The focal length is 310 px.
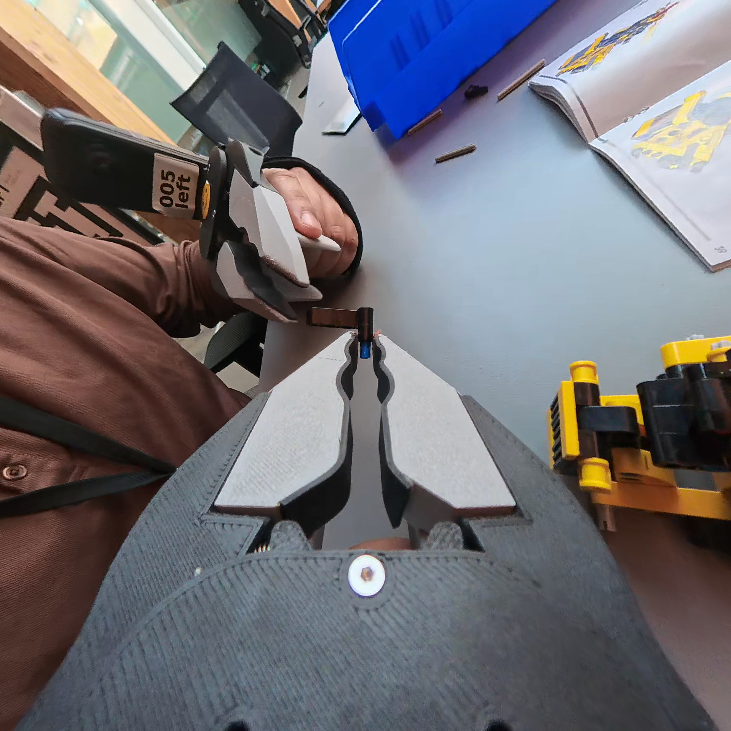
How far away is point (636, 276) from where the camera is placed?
0.465 ft

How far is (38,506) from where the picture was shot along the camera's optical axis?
194 mm

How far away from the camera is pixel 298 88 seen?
4165mm

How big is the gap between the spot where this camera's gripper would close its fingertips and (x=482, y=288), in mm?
89

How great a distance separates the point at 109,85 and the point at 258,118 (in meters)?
0.922

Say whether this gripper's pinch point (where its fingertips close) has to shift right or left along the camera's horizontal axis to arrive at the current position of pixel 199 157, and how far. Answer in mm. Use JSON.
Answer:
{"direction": "left", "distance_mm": 118}

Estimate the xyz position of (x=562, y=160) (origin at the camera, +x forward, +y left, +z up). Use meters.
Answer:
(0.199, -0.128, 0.133)

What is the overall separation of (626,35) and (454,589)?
320 mm

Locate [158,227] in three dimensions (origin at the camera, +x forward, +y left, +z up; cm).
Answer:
(89.6, 60.3, 40.4)

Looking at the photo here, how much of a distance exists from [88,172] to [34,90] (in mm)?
906

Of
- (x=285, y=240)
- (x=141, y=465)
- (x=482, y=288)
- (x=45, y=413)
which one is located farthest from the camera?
(x=141, y=465)

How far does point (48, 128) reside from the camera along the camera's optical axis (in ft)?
0.534

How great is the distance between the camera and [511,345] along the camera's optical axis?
0.532ft

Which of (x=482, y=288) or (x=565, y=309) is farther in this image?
(x=482, y=288)

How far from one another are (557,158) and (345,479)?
247 millimetres

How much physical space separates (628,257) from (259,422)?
0.594 ft

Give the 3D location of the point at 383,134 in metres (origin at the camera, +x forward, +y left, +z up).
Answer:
(0.397, -0.024, 0.299)

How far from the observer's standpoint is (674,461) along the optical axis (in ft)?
0.259

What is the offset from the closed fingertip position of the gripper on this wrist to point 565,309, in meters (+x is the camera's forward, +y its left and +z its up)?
(0.001, -0.101, 0.014)

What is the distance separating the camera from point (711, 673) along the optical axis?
84mm

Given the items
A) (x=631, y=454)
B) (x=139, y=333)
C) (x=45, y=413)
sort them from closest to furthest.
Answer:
(x=631, y=454)
(x=45, y=413)
(x=139, y=333)

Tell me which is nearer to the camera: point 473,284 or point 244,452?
point 244,452

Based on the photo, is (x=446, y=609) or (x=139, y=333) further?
(x=139, y=333)

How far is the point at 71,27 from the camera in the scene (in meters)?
2.915

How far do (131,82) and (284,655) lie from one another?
5.159 metres

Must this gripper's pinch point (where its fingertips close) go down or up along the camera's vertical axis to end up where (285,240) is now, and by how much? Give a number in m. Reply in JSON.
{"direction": "up", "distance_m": 0.046}

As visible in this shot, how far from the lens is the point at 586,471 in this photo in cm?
9.0
